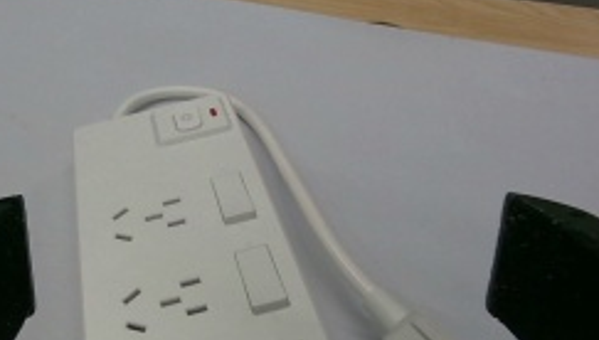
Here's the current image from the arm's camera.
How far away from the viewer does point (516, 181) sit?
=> Looks like 27.4 cm.
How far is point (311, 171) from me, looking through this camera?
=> Roughly 28.0 cm.
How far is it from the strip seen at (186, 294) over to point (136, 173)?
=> That's roughly 7.3 cm.
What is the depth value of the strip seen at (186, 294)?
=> 20.0 cm from the camera.
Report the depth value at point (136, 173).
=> Depth: 24.6 cm.
